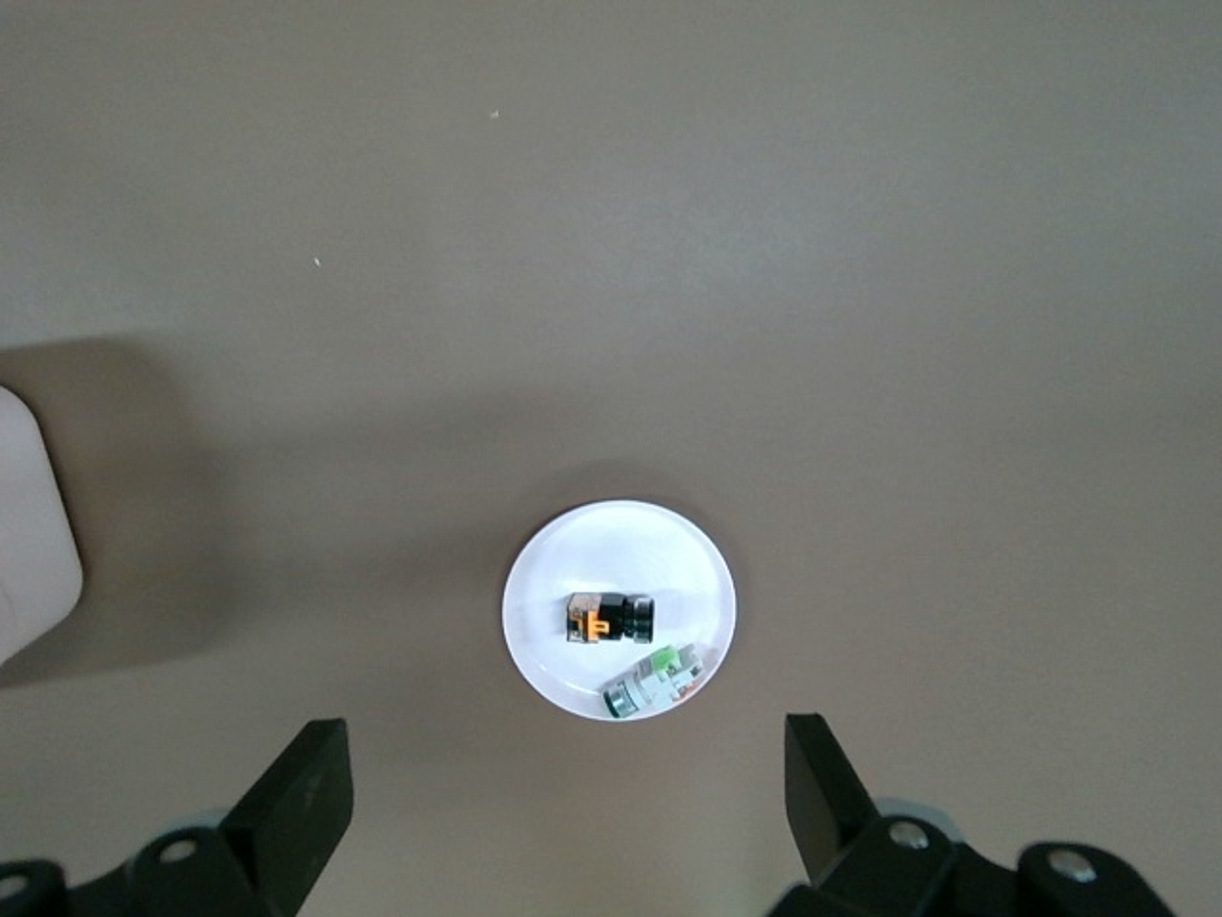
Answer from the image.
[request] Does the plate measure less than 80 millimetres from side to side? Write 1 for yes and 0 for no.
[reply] 0
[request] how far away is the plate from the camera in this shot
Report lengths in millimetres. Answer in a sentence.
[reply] The plate has a depth from the camera of 596 millimetres.
